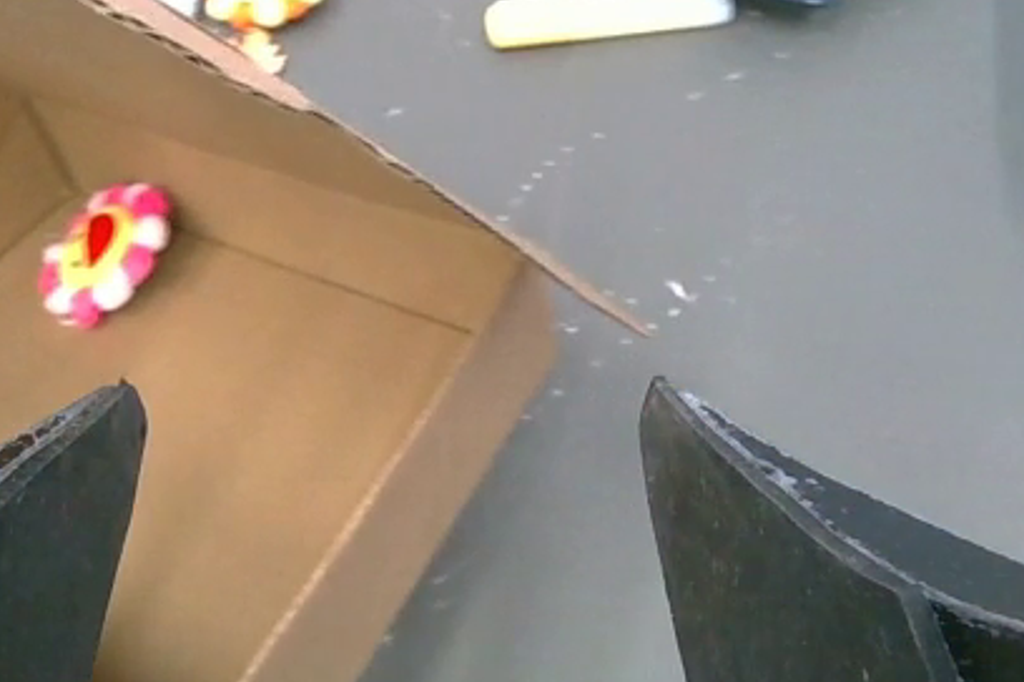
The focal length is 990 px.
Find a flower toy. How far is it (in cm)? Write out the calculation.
Location: (104, 257)
Endpoints: (53, 314), (159, 191)
Apparent span = √((159 - 53)² + (314 - 191)²) = 162 px
Physical span ≈ 6.7 cm
Depth = focal length × physical span / apparent span = 990 × 6.7 / 162 = 40.9 cm
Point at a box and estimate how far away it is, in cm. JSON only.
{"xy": [340, 339], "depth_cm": 38.9}
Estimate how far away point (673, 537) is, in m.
0.132
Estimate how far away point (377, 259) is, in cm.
37.5
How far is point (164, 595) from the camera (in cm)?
34.1
